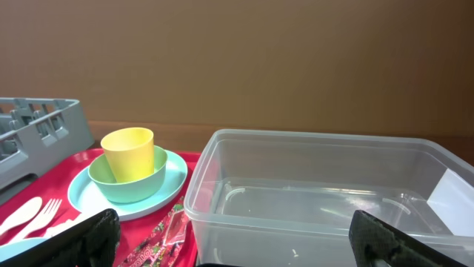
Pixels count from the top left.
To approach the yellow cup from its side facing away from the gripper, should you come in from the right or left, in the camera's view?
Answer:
Left
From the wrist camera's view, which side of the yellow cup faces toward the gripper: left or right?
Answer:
Right
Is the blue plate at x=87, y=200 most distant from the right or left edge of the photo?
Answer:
Right
